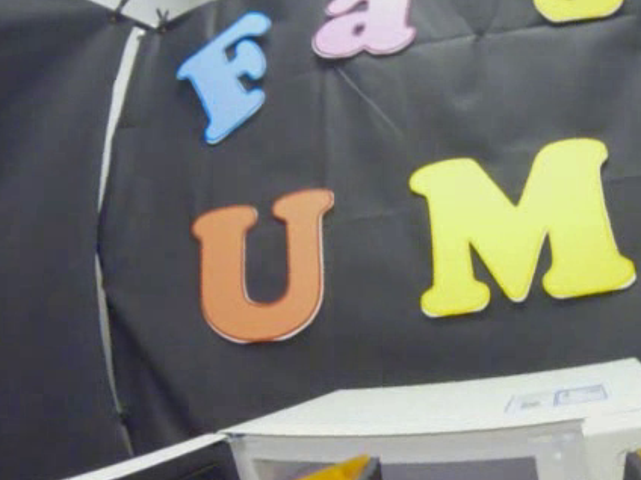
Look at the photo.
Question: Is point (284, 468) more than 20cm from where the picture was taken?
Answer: yes

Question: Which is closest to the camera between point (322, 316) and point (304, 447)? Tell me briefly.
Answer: Point (304, 447).

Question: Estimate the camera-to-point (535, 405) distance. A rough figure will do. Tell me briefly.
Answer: Depth: 38cm.

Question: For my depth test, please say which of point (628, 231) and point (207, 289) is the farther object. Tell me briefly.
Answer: point (207, 289)

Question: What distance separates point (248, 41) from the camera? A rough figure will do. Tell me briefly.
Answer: That's 102cm.

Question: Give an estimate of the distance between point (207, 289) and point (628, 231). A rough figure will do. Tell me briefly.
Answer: 75cm or so.

